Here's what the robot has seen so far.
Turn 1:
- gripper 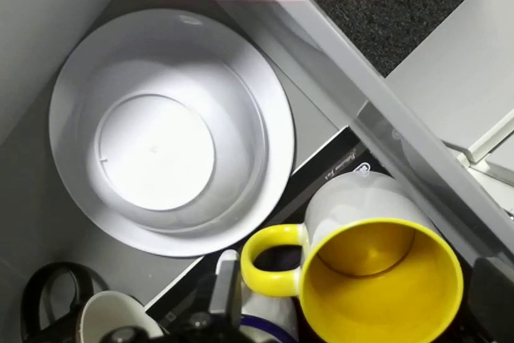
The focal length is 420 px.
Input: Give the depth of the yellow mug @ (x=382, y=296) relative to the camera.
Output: Approx. 27.5 cm.
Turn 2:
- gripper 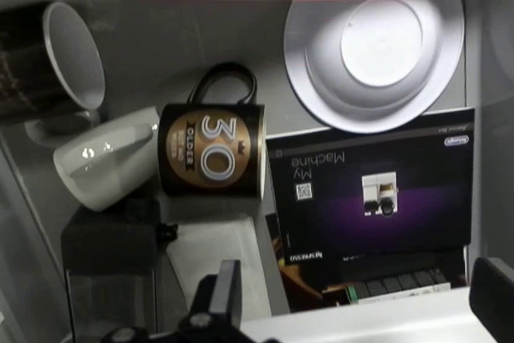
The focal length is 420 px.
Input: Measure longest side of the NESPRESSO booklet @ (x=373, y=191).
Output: Approx. 20.8 cm.
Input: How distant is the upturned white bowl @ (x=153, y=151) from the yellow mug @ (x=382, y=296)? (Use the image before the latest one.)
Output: Approx. 16.9 cm.
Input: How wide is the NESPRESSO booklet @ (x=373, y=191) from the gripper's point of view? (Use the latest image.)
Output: Approx. 13.6 cm.
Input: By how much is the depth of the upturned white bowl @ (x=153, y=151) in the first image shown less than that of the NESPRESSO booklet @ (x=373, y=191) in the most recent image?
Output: 20.5 cm.
